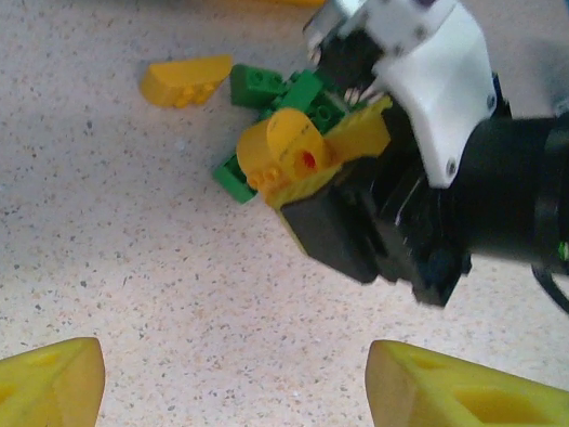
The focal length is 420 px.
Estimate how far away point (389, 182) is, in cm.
16.7
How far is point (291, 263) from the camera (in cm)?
31.7
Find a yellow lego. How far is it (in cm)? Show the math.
Position in the image: (179, 83)
Endpoints: (141, 88), (225, 78)
Size in pixels = sqrt((225 - 141)**2 + (88 - 78)**2) = 85 px
Real size ~ 5.9 cm
Distance = focal length * real size / size in pixels = 420 * 5.9 / 85 = 29.2 cm
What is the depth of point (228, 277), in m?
0.294
